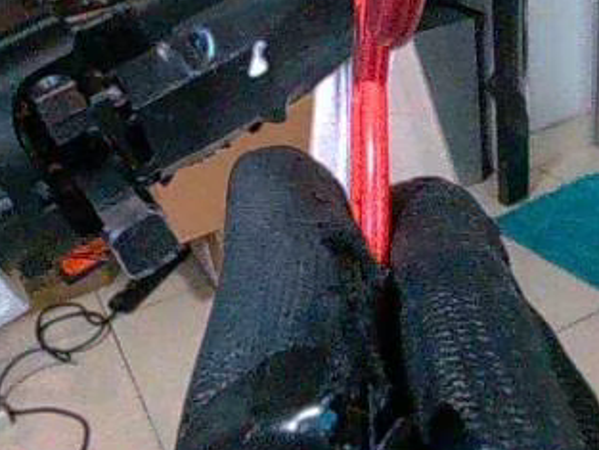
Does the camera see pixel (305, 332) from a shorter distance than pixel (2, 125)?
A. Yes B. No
A

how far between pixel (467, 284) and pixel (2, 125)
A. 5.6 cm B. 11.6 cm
B

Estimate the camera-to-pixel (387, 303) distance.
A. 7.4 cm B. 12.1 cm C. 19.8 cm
A

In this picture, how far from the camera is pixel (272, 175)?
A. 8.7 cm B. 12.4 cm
A

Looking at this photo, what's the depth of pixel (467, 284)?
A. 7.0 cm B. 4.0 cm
A

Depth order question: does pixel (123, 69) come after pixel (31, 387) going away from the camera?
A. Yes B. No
B

